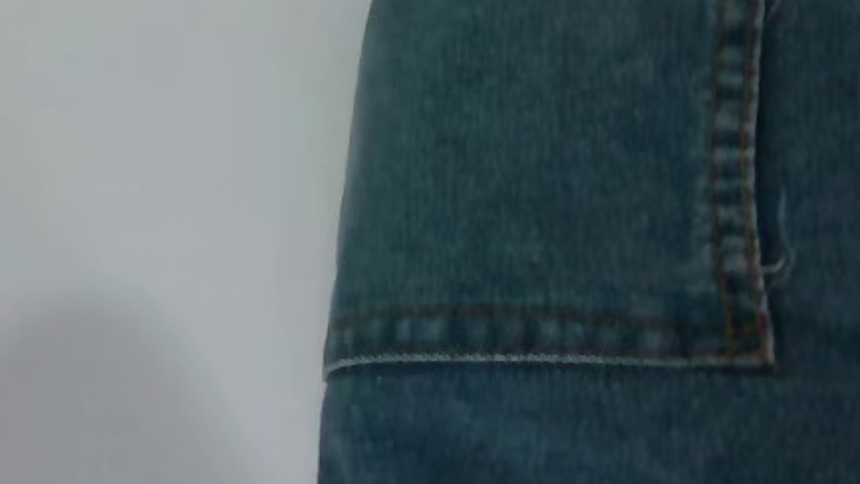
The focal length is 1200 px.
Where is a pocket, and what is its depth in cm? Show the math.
Location: (551, 201)
Edges: (355, 124), (756, 129)
Size in pixels = sqrt((756 - 355)^2 + (129 - 124)^2) = 401 px
True size ≈ 8.7 cm
Depth = focal length * true size / size in pixels = 1200 * 8.7 / 401 = 26.0 cm
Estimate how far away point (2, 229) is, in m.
0.328
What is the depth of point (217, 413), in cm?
29.1
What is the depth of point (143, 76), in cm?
33.2
